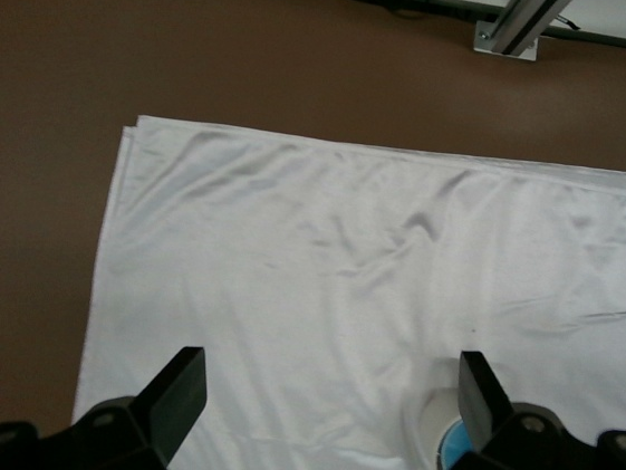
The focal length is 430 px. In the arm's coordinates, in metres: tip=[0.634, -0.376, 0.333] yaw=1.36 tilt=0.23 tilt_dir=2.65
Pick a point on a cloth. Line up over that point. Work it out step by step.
Cloth: pixel (333, 271)
Going straight down, the gripper lands at: (334, 300)
Offset right in the picture ≈ -0.001 m
Offset up in the picture ≈ 0.033 m
Picture right, in the arm's axes = (cos(yaw), sin(yaw)) = (cos(1.36), sin(1.36)) = (0.209, 0.978)
Picture up, in the arm's axes = (-sin(yaw), cos(yaw)) = (-0.978, 0.209)
Move = offset right · picture right + offset up · picture up = -0.001 · (0.209, 0.978) + 0.033 · (-0.978, 0.209) = (-0.032, 0.006) m
Target = tip + move = (0.634, -0.376) + (-0.032, 0.006) = (0.602, -0.370) m
Distance to move = √((-0.032)² + 0.006²) = 0.033 m
Lined up before moving (within 0.02 m)? 0.033 ≥ 0.02, so no
